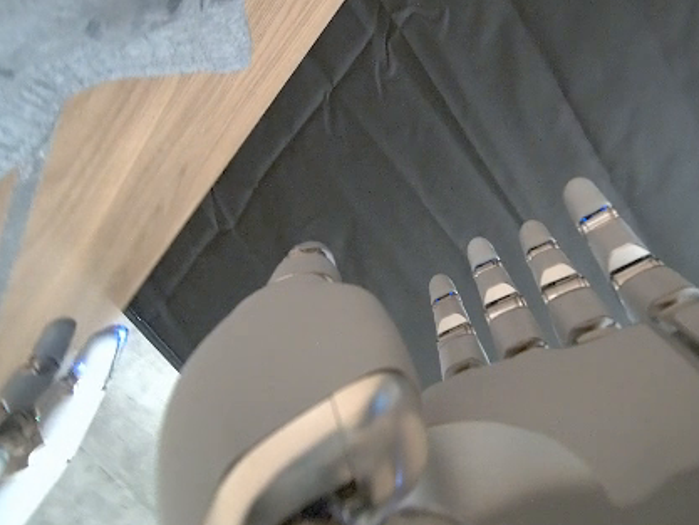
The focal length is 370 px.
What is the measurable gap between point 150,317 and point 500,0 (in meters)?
0.81

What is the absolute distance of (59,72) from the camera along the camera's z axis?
0.26 metres

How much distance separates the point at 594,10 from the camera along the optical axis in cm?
30.4

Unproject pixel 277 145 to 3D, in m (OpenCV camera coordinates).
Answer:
(-0.091, -0.145, 0.531)

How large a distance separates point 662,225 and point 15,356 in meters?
0.91

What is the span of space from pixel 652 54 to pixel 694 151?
0.305 feet

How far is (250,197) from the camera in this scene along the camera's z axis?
1.943 feet

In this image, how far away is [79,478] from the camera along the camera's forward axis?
0.85 m

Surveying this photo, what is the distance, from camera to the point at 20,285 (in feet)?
1.65

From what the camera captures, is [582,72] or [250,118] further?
[250,118]

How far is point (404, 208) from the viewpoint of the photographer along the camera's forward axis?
1.543ft

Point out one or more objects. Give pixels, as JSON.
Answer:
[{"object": "shorts", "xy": [56, 47]}]

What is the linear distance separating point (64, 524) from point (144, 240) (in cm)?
56.3

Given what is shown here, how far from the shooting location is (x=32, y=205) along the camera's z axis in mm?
388

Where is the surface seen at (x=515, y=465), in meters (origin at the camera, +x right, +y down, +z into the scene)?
(0.024, 0.027, 0.050)

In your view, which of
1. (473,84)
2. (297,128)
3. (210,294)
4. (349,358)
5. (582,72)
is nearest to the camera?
(349,358)

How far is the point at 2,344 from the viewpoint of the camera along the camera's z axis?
0.61 meters

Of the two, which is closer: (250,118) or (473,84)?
(473,84)
